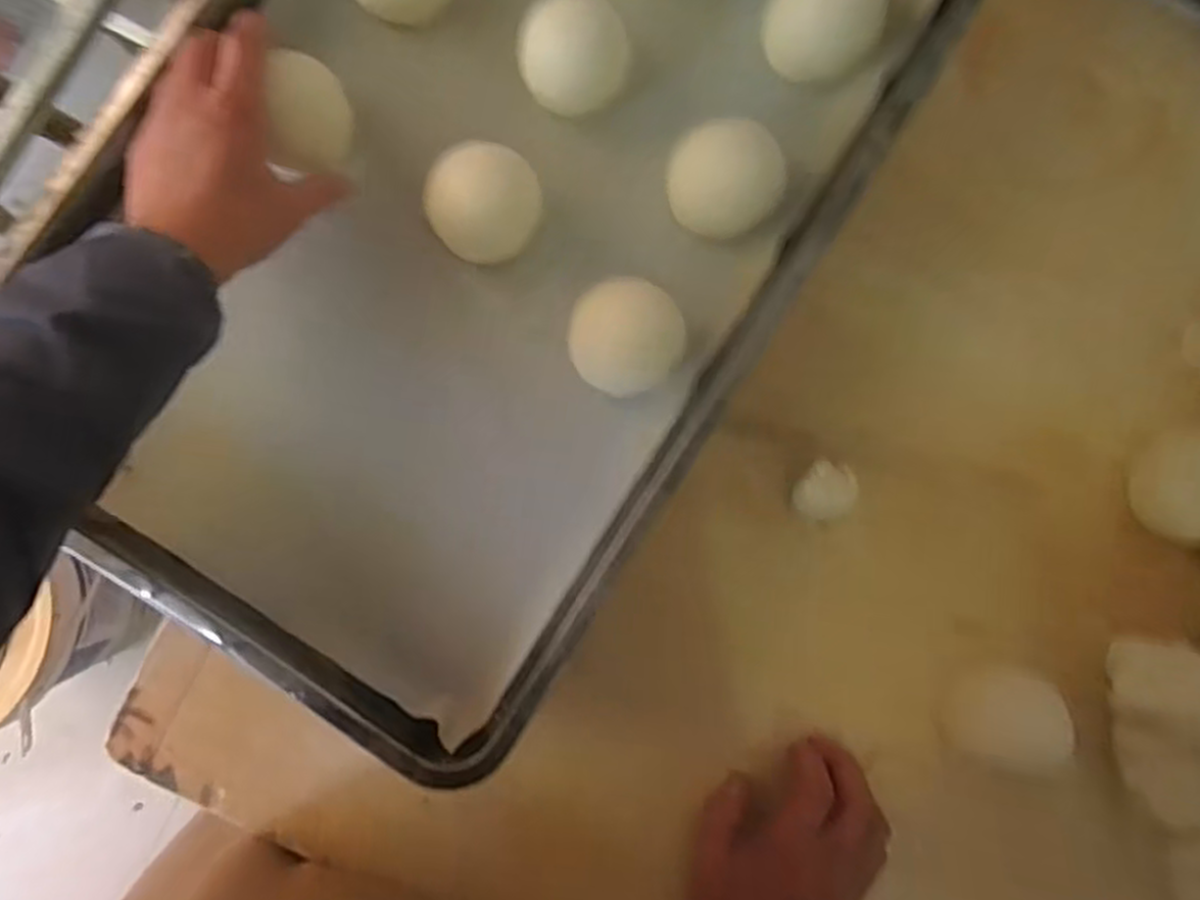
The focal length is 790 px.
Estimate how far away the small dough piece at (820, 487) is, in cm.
52.5
